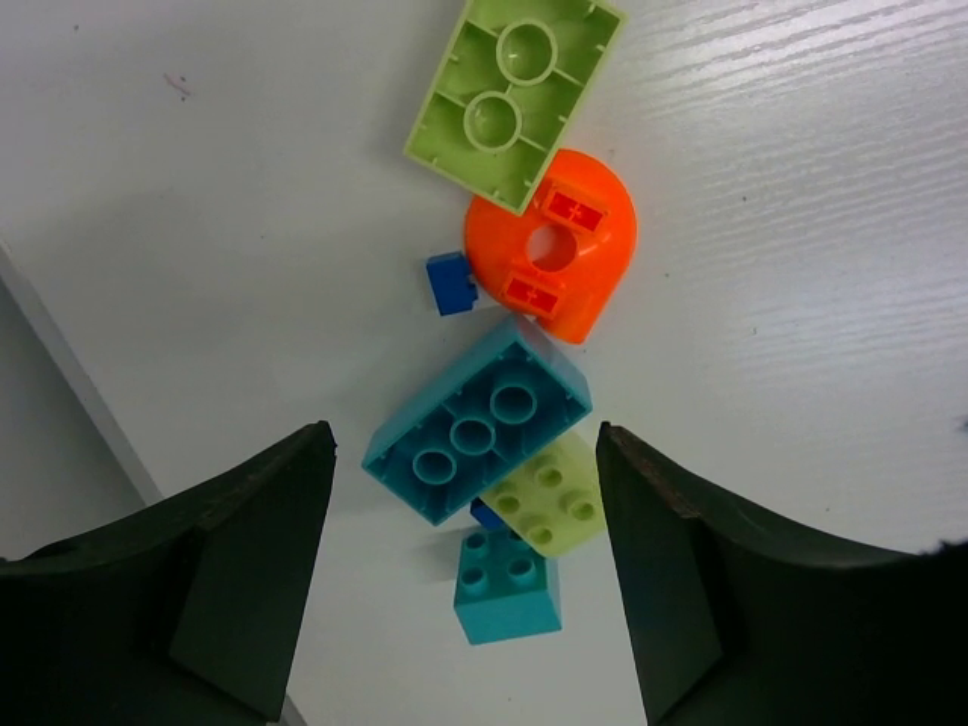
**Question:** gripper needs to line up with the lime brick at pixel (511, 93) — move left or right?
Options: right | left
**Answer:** right

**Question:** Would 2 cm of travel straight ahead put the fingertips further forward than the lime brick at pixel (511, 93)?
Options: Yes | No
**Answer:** No

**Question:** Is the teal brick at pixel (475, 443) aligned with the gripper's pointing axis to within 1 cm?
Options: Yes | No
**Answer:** No

